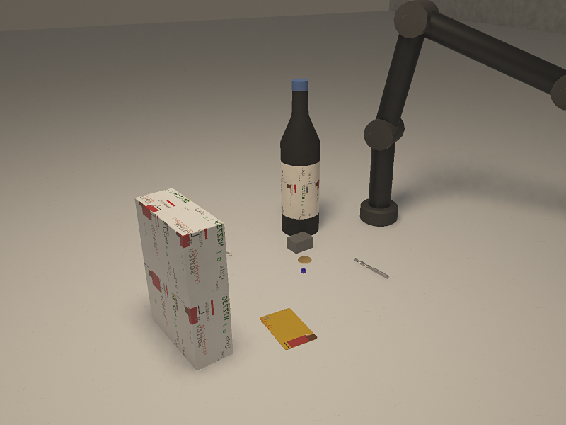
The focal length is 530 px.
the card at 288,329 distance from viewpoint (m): 0.790
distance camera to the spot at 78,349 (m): 0.756
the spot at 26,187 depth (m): 1.312
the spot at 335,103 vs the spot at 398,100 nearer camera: spot at 398,100
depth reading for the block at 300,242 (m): 0.989
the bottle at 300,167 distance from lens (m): 0.990
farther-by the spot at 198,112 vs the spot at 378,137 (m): 0.923
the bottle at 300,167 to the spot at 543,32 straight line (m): 3.648
